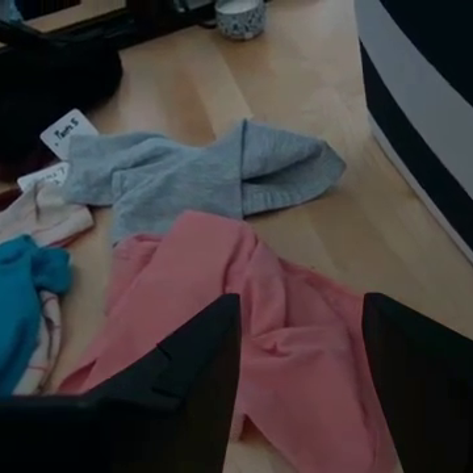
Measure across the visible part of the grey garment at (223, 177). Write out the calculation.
True size ≈ 24.5 cm
Opposite edges: (65, 191), (345, 167)
Size in pixels = √((345 − 65)² + (191 − 167)²) = 281 px
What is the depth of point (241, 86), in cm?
46.5
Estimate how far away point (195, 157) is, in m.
0.352
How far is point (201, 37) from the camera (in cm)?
54.2
